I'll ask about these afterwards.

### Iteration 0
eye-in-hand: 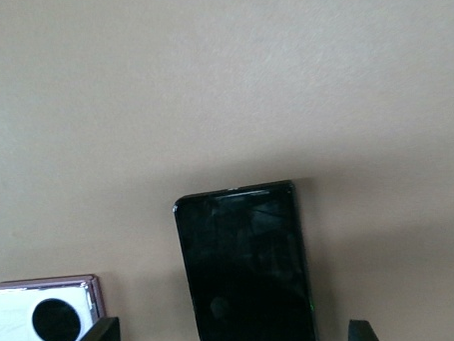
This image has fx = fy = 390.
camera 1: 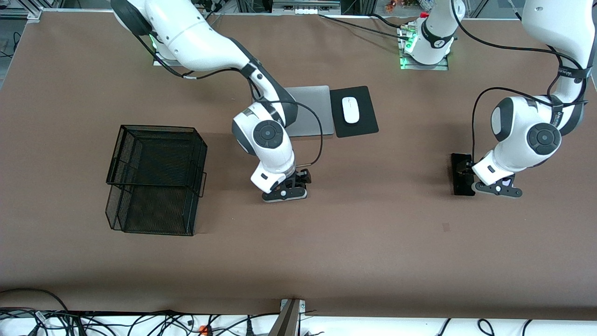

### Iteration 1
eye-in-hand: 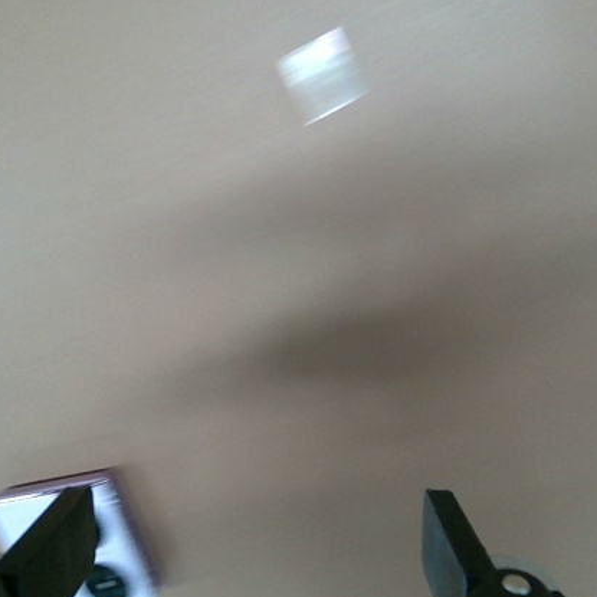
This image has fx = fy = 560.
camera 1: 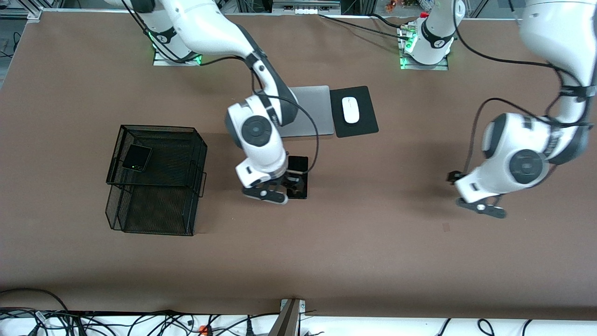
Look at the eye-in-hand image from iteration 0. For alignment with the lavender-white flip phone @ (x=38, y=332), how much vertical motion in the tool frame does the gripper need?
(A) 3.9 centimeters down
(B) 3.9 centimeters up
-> (A) 3.9 centimeters down
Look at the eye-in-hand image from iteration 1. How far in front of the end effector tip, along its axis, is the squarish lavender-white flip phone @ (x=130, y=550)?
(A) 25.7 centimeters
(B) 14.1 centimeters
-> (B) 14.1 centimeters
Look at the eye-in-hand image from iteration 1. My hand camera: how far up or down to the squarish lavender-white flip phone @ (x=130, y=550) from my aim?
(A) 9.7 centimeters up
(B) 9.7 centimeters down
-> (B) 9.7 centimeters down
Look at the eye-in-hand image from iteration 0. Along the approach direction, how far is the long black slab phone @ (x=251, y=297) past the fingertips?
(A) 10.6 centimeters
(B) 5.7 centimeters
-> (B) 5.7 centimeters
